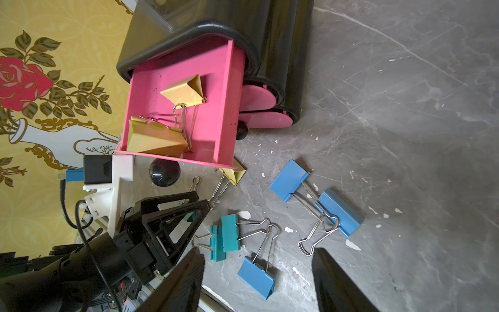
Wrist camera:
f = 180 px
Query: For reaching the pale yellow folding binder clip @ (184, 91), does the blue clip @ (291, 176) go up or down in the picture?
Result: Up
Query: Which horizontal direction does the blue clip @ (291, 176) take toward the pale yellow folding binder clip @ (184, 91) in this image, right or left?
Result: Left
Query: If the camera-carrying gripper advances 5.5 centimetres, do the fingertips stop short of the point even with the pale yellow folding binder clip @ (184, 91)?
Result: Yes
